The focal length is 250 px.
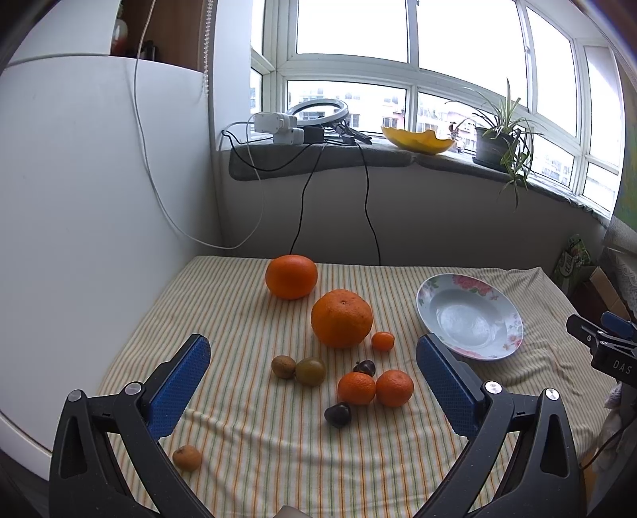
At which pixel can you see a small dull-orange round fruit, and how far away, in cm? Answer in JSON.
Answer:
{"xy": [186, 457], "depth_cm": 14.2}

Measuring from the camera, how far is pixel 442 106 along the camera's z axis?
3.325 ft

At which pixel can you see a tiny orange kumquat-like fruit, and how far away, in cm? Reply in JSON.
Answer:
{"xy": [383, 341], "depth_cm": 27.5}

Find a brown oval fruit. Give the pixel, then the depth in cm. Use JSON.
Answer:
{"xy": [283, 367], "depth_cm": 24.2}

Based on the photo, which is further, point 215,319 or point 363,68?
point 363,68

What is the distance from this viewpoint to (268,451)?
17.2cm

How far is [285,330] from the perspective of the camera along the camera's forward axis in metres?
0.310

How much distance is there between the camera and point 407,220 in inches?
22.37

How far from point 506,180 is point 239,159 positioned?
69.1 centimetres

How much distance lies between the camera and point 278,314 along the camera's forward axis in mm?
336

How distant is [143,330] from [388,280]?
40.2 centimetres

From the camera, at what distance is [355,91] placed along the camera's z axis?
3.406 feet

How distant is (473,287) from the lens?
0.343 m

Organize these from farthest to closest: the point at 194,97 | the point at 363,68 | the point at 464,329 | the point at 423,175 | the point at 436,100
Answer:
the point at 436,100
the point at 363,68
the point at 423,175
the point at 194,97
the point at 464,329

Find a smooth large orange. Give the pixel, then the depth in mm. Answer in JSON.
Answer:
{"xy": [291, 276], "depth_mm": 338}

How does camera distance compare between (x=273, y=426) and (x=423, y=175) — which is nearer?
(x=273, y=426)

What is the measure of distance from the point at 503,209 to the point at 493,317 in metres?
0.414

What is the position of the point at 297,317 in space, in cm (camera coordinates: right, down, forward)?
(-2.2, 7.3, 33.1)

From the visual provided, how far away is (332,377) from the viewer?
250 millimetres

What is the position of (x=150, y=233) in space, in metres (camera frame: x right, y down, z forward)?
(-0.264, -0.050, 0.331)

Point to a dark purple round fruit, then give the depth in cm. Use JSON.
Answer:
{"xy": [337, 414], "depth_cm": 19.3}

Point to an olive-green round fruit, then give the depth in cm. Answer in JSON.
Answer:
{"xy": [309, 371], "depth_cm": 23.2}

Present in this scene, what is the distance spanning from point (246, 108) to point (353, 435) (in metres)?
0.846
